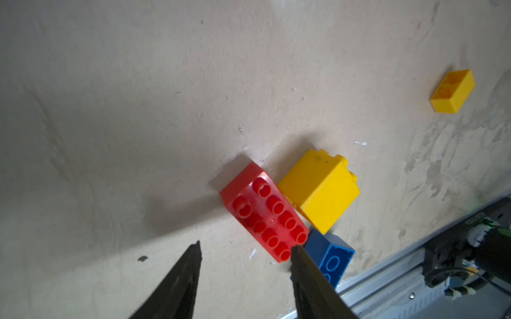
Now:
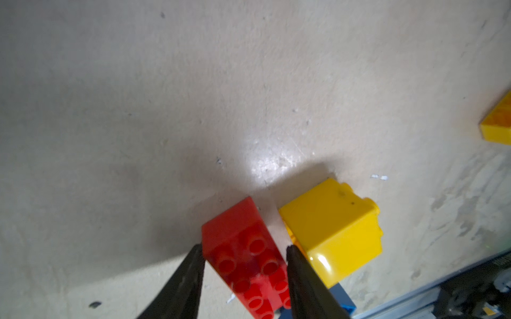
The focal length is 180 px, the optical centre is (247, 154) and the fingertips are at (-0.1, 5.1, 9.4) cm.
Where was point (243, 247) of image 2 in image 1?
[256, 194]
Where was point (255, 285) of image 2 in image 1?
[270, 227]
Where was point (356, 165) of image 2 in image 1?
[342, 133]
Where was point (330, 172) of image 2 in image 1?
[323, 139]
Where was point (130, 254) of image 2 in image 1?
[173, 211]
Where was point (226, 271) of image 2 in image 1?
[245, 215]
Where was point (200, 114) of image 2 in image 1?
[226, 92]
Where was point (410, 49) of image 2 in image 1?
[370, 43]
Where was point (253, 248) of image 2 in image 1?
[263, 193]
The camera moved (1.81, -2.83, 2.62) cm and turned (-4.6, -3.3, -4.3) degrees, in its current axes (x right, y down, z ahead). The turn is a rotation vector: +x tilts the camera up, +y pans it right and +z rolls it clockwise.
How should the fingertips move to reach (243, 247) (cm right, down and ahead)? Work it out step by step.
Same point in image 1: (256, 194)
Lens distortion: small
Corrected for the turn = (256, 194) rotated by (4.6, 3.3, 4.3) degrees = (264, 180)
Shift in y = 180 - 247 = -67 px
Pixels from centre = 180 - 154 = 26 px
Depth = (focal length * move down - pixels from centre * move ahead) / shift = (180 * (-2.83) - 26 * 2.62) / (-67) = (-509.4 - 68.12) / (-67) = -577.52 / (-67) = 8.6 cm
Right of the camera: about -0.2 cm
Down from the camera: about 4.2 cm
From the fingertips = (right, down, depth) - fingertips = (-0.2, 4.2, 8.6) - (-0.1, 5.1, 9.4) = (-0.1, -0.9, -0.8) cm
If I closed now, would that point be between the fingertips? maybe
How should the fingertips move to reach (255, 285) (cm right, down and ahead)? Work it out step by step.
Same point in image 1: (270, 227)
Lens distortion: small
Corrected for the turn = (270, 227) rotated by (4.6, 3.3, 4.3) degrees = (275, 213)
Shift in y = 213 - 285 = -72 px
Pixels from centre = 213 - 154 = 59 px
Depth = (focal length * move down - pixels from centre * move ahead) / shift = (180 * (-2.83) - 59 * 2.62) / (-72) = (-509.4 - 154.58) / (-72) = -663.98 / (-72) = 9.2 cm
Right of the camera: about 0.4 cm
Down from the camera: about 6.3 cm
From the fingertips = (right, down, depth) - fingertips = (0.4, 6.3, 9.2) - (-0.1, 5.1, 9.4) = (0.5, 1.2, -0.2) cm
If I closed now, would that point be between the fingertips? maybe
